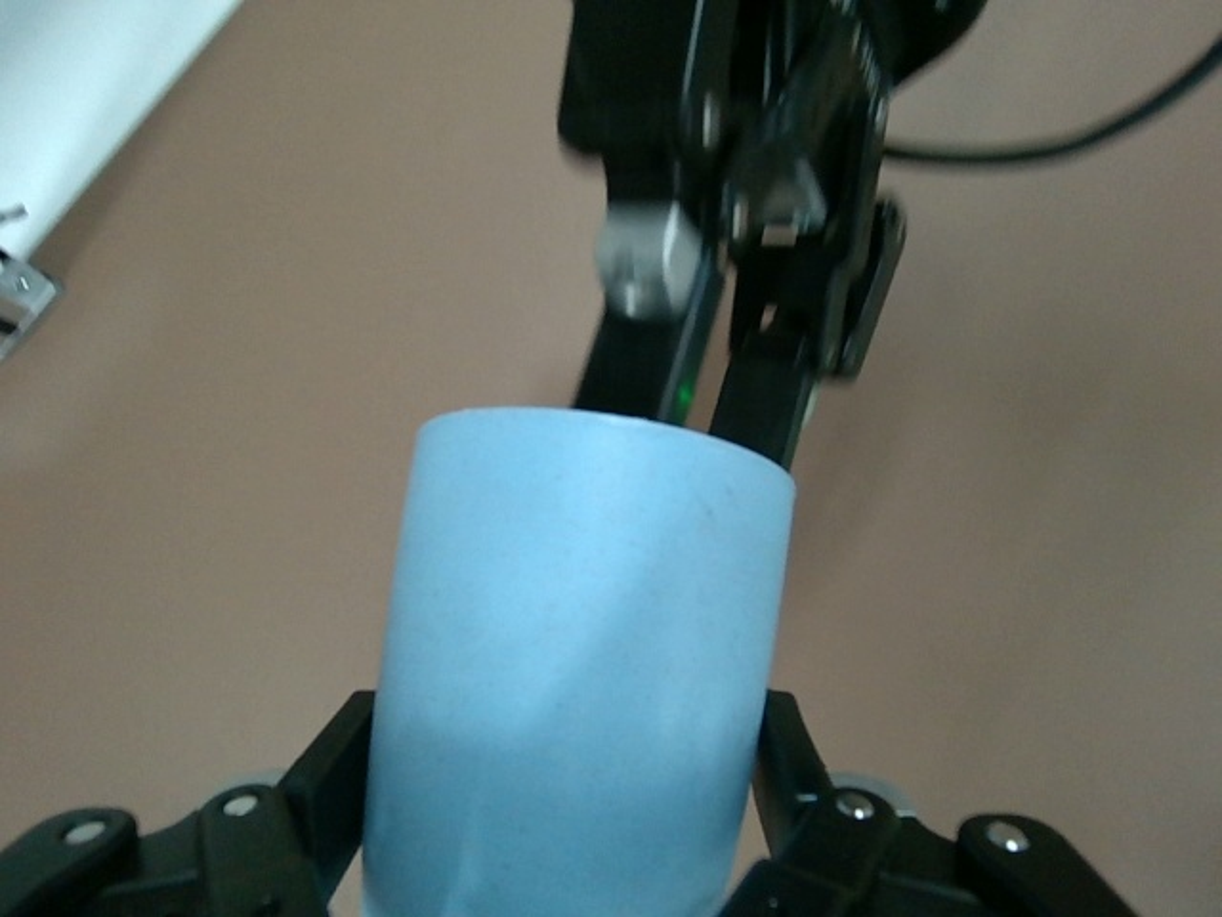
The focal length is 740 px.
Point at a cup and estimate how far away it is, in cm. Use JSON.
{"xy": [592, 568], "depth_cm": 12.8}
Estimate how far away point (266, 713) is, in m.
0.480
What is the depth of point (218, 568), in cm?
49.1
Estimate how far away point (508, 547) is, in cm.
12.9
